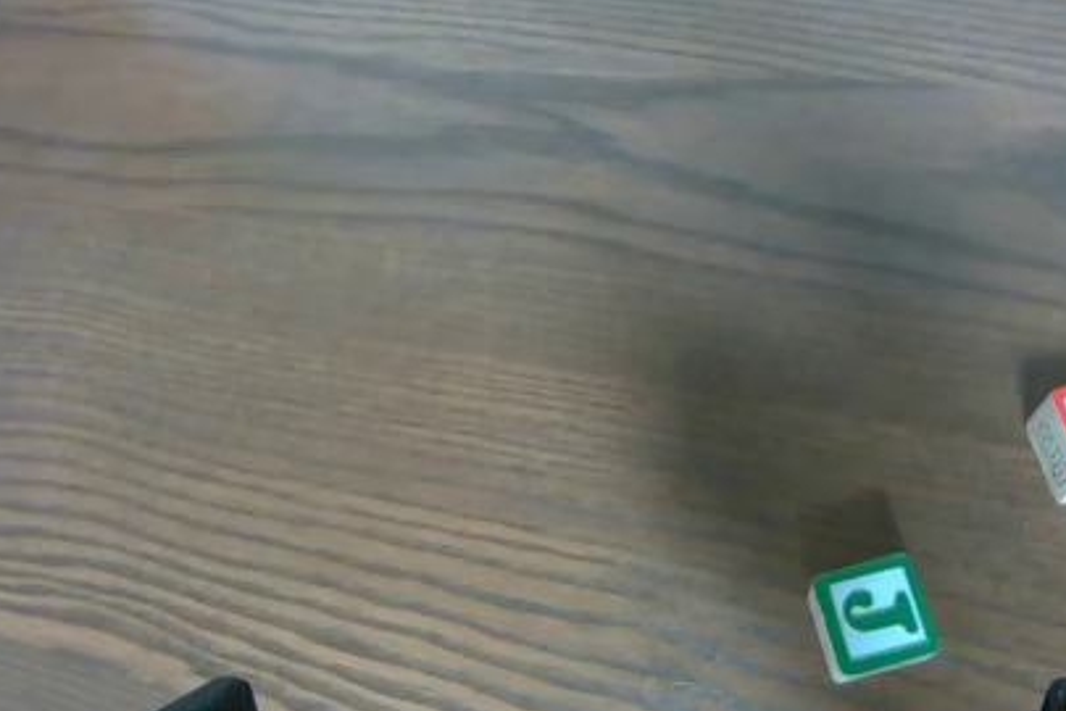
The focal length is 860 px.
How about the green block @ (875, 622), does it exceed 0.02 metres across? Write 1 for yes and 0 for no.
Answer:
1
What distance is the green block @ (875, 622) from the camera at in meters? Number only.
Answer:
0.247
